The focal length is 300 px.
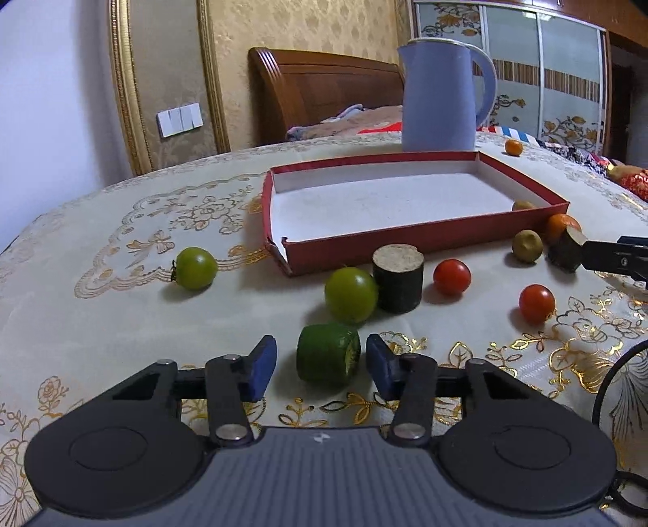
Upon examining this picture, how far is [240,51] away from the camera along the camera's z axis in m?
1.007

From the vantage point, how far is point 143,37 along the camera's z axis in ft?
2.047

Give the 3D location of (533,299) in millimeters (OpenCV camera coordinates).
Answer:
(140, 20, 164)

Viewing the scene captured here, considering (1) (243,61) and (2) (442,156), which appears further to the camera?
(1) (243,61)

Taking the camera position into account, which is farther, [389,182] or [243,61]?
[243,61]

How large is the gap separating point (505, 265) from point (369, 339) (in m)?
0.165

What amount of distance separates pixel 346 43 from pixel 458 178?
184.8 cm

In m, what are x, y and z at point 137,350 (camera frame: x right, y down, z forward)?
(-0.126, 0.055, 0.175)

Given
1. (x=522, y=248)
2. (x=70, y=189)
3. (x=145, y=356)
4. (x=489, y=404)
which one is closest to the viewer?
(x=489, y=404)

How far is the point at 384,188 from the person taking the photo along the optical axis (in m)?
0.367

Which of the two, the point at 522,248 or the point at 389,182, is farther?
the point at 389,182

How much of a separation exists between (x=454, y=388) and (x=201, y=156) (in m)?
1.122

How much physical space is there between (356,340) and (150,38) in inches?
42.84

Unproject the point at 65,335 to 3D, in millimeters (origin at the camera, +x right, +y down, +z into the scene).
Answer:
(-219, 57, 186)

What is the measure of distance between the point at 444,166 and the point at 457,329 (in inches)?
12.25

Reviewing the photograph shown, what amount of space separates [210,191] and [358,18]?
2.134 metres

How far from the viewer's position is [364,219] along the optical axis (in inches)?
11.92

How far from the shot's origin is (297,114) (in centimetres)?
123.2

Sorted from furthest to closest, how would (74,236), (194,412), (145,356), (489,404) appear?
1. (74,236)
2. (145,356)
3. (194,412)
4. (489,404)

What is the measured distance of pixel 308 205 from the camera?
0.340 meters

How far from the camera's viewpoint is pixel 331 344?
0.136 meters

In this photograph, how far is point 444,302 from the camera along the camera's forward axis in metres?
0.197

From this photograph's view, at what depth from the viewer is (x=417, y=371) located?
0.299 feet
